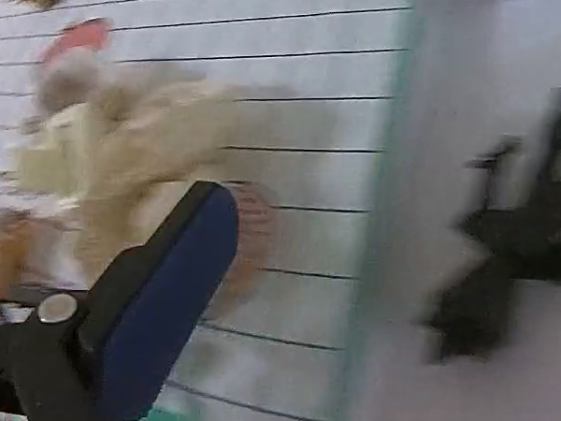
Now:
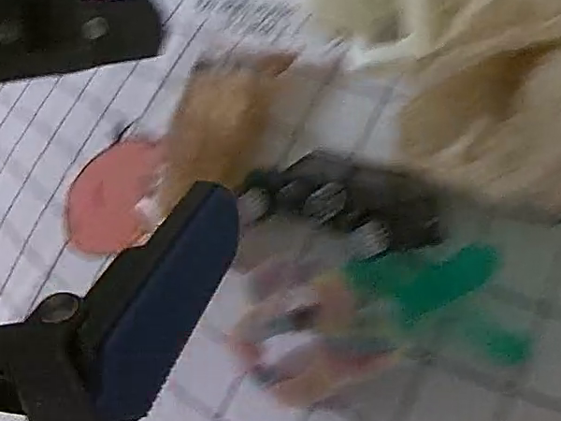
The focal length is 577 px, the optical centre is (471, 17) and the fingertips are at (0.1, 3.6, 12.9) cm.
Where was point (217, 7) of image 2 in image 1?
out of view
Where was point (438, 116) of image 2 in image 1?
[100, 246]
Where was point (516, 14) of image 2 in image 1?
[131, 158]
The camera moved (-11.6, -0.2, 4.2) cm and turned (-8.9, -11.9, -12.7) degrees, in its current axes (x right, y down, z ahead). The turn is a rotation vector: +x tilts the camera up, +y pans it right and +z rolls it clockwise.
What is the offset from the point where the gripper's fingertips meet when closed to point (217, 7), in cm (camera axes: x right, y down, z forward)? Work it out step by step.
Same point in image 1: out of view, so can't triangulate
Depth ≈ 28.3 cm
Right of the camera ≈ -13.4 cm
Down from the camera ≈ -0.5 cm
Offset = (right, down, depth) - fingertips = (-13.4, -0.5, 28.3) - (0.1, 3.6, 12.9) = (-13.5, -4.1, 15.4) cm
Between the fingers? no
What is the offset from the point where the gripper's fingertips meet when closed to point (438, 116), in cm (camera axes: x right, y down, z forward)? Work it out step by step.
Same point in image 1: (100, 246)
Lens distortion: too large to triangulate
Depth ≈ 19.2 cm
Right of the camera = (x - centre x) · depth / focal length = (438 - 471) · 19.2 / 577 = -1.1 cm
Down from the camera = (y - centre y) · depth / focal length = (116 - 17) · 19.2 / 577 = 3.3 cm
Offset = (right, down, depth) - fingertips = (-1.1, 3.3, 19.2) - (0.1, 3.6, 12.9) = (-1.2, -0.3, 6.3) cm
Between the fingers? no
